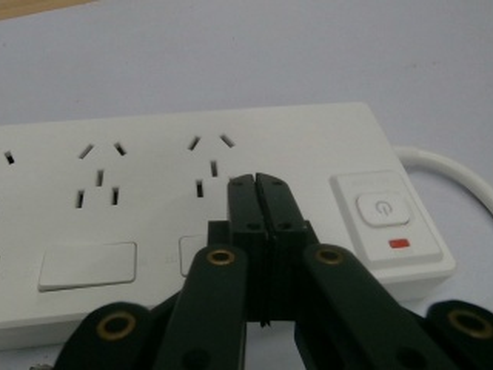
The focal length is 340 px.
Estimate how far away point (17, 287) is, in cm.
10.3
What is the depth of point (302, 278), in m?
0.07
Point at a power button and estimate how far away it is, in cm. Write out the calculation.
Position in the image: (382, 207)
Edge pixels: (359, 210), (409, 210)
Size in pixels = 409 - 359 = 50 px
Actual size ≈ 1.8 cm
Distance = focal length * actual size / size in pixels = 340 * 1.8 / 50 = 12.2 cm
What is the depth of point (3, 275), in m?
0.10
